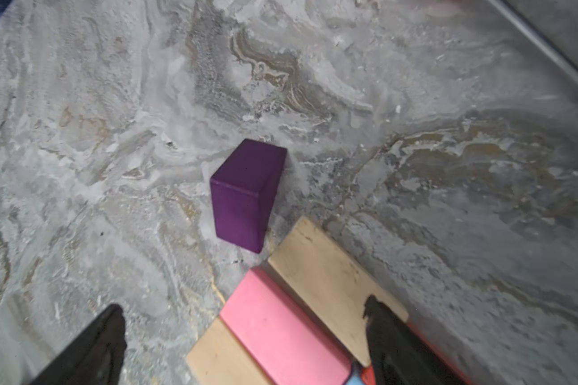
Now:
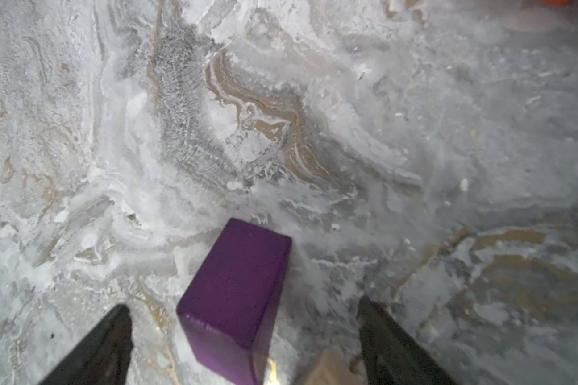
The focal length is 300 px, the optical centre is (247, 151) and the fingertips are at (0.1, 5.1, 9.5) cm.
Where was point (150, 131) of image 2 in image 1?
[186, 83]
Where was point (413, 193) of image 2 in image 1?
[367, 116]
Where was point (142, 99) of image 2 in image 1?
[181, 61]
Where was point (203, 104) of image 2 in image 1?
[227, 64]
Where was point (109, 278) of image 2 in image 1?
[150, 188]
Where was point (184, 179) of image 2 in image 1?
[211, 115]
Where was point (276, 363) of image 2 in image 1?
[272, 231]
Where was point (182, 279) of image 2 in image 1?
[206, 184]
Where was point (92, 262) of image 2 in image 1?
[136, 178]
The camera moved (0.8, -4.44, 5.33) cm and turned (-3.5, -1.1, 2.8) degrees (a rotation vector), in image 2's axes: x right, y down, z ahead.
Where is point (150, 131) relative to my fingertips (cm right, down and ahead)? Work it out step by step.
Match in image 1: (186, 83)
Lens distortion: small, but non-square pixels can throw off triangulation
Depth ~ 15.0 cm
Right of the camera = (x - centre x) * depth / focal length = (150 - 247) * 15.0 / 300 = -4.8 cm
Down from the camera = (y - centre y) * depth / focal length = (131 - 151) * 15.0 / 300 = -1.0 cm
From the fingertips = (right, down, depth) - fingertips = (-4.8, -1.0, 15.0) - (0.1, 5.1, 9.5) = (-4.9, -6.1, 5.5) cm
Between the fingers? no
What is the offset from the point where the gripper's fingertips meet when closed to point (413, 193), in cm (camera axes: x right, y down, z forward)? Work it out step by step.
Match in image 1: (367, 116)
Lens distortion: small
Corrected for the turn = (367, 116) rotated by (3.5, 1.1, -2.8) degrees = (373, 91)
Disparity in y = 91 - 193 = -102 px
Pixels from centre = 91 - 151 = -60 px
Depth = (focal length * move down - pixels from centre * move ahead) / disparity = (300 * (-4.44) - (-60) * 5.33) / (-102) = (-1332 - (-319.8)) / (-102) = -1012.2 / (-102) = 9.9 cm
Right of the camera = (x - centre x) * depth / focal length = (413 - 247) * 9.9 / 300 = 5.5 cm
Down from the camera = (y - centre y) * depth / focal length = (193 - 151) * 9.9 / 300 = 1.4 cm
From the fingertips = (right, down, depth) - fingertips = (5.5, 1.4, 9.9) - (0.1, 5.1, 9.5) = (5.4, -3.7, 0.4) cm
Between the fingers? no
